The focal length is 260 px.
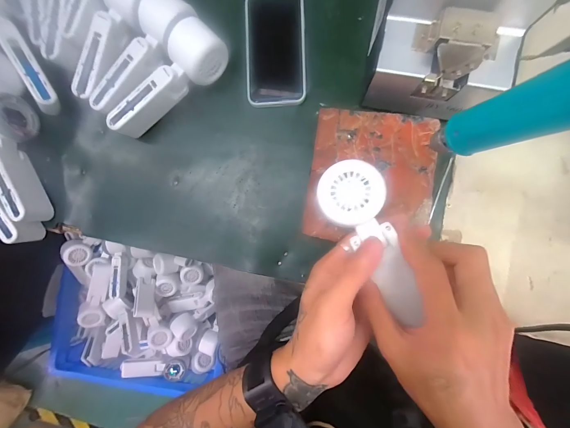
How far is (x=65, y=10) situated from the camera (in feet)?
0.997

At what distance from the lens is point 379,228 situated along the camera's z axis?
0.228m

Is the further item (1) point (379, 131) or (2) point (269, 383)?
(1) point (379, 131)

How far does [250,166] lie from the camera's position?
1.087ft

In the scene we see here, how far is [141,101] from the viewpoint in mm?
302

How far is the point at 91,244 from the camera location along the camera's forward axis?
25.19 inches

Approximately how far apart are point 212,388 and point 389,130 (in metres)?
0.332

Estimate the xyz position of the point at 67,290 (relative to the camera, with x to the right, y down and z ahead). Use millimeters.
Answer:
(-588, 206, 692)

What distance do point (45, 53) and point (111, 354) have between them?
71.3cm

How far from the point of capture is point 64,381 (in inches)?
42.45

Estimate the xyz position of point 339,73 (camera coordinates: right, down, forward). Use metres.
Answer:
(0.067, -0.173, 0.316)

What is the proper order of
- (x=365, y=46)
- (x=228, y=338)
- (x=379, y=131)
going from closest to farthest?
(x=379, y=131) < (x=365, y=46) < (x=228, y=338)

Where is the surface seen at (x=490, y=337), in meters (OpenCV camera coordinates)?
(0.134, 0.080, 0.166)

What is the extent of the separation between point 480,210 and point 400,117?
147mm

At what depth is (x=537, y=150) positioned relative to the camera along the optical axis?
0.971 feet

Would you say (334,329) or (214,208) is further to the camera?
(214,208)

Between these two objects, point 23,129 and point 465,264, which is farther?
point 23,129

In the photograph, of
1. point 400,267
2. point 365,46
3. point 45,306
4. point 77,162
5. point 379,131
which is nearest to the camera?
point 400,267

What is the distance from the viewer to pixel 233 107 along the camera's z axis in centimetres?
32.7

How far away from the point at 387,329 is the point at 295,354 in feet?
0.265

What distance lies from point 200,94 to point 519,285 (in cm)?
44.5

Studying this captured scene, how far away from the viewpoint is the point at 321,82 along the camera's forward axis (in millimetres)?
323

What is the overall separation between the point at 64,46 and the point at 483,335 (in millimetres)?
500
